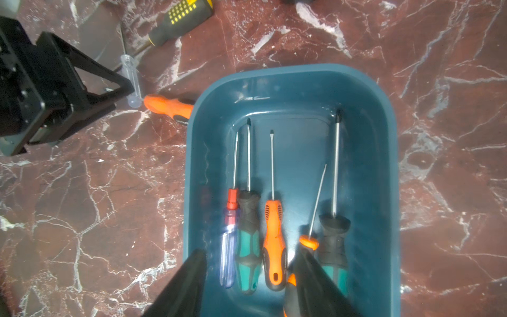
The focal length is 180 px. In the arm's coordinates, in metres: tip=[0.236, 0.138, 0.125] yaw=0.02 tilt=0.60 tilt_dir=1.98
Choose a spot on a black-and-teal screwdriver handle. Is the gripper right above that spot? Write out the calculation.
Black-and-teal screwdriver handle: at (335, 226)
Spot straight below the gripper: (273, 215)
Error right in the image ≈ 0.059 m
Error up in the image ≈ -0.003 m
Image right, in the arm's axes = (cos(yaw), sin(yaw)) = (cos(0.02), sin(0.02)) = (1.000, 0.020)
Image up, in the arm's axes = (-sin(yaw), cos(yaw)) = (-0.020, 1.000)
Move = error right · image right + error up · image up = 0.059 · (1.000, 0.020) + (-0.003) · (-0.020, 1.000) = (0.059, -0.002) m
New position = tip + move = (0.236, 0.138) + (0.059, -0.002) = (0.295, 0.136) m
Length of the move = √(0.059² + (-0.002)²) = 0.059 m
Lined up (within 0.02 m)? 0.059 ≥ 0.02, so no
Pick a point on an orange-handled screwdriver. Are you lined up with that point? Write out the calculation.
Orange-handled screwdriver: at (177, 109)
Spot straight below the gripper: (273, 215)
Error right in the image ≈ -0.110 m
Error up in the image ≈ 0.111 m
Image right, in the arm's axes = (cos(yaw), sin(yaw)) = (cos(0.02), sin(0.02)) = (1.000, 0.020)
Image up, in the arm's axes = (-sin(yaw), cos(yaw)) = (-0.020, 1.000)
Move = error right · image right + error up · image up = -0.110 · (1.000, 0.020) + 0.111 · (-0.020, 1.000) = (-0.112, 0.109) m
New position = tip + move = (0.236, 0.138) + (-0.112, 0.109) = (0.124, 0.247) m
Length of the move = √((-0.112)² + 0.109²) = 0.156 m
Lined up (within 0.02 m)? 0.156 ≥ 0.02, so no
